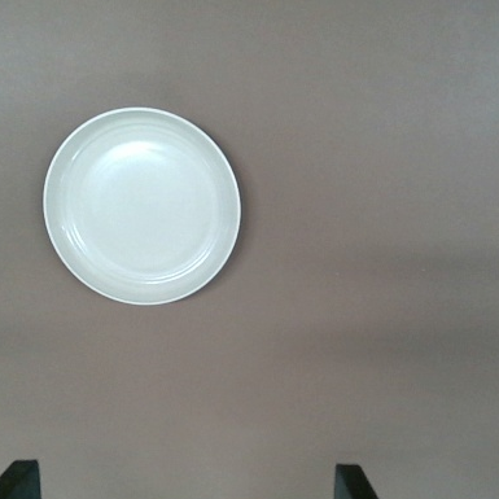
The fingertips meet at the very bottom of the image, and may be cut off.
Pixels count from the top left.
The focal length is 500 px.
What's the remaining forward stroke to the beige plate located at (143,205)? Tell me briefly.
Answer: 37.7 centimetres in the pointing direction.
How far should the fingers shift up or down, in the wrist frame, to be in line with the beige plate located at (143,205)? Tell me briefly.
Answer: 10.8 centimetres up in the tool frame.
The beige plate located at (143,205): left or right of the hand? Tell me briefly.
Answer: Easy: left.
